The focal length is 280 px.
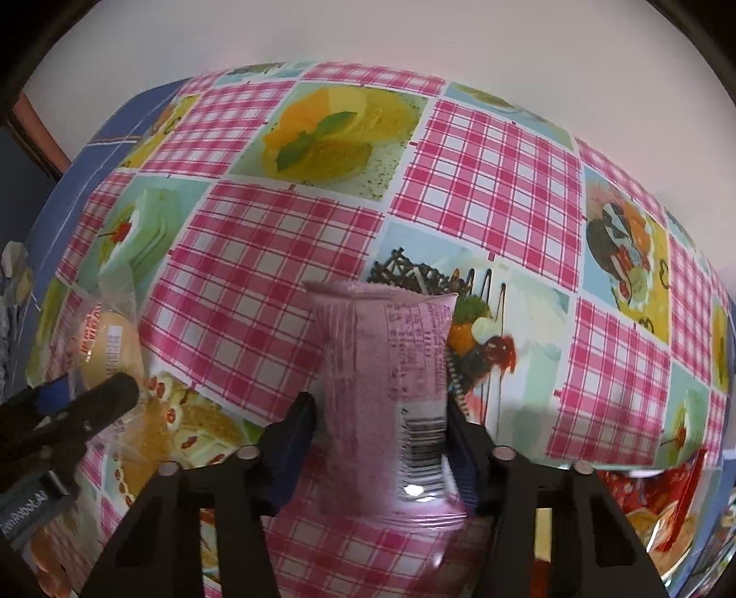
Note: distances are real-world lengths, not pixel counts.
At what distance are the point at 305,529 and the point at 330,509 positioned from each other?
1.8 cm

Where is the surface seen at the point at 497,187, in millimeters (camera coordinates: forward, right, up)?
(151, 78, 86)

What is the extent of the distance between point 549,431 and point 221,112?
0.349m

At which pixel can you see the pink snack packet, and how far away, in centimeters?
(384,369), 9.4 centimeters

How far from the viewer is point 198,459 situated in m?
0.115

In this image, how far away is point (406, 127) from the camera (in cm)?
16.1

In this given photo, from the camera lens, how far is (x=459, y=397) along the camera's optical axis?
12.5 cm

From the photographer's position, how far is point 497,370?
0.129 metres

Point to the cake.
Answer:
(107, 349)

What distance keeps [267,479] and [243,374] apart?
71mm

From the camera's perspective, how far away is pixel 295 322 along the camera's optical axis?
13.4 centimetres

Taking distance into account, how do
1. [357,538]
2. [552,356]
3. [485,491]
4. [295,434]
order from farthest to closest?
[552,356], [357,538], [295,434], [485,491]

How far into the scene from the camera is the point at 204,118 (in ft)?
0.588

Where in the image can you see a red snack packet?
[662, 501]

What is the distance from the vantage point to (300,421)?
9.3cm

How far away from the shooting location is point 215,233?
0.484ft

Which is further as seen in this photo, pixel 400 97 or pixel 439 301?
pixel 400 97

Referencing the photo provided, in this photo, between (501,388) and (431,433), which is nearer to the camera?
(431,433)

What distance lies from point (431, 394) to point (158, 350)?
0.488 feet

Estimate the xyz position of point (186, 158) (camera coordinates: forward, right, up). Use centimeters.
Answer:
(16.7, -15.5, 13.8)
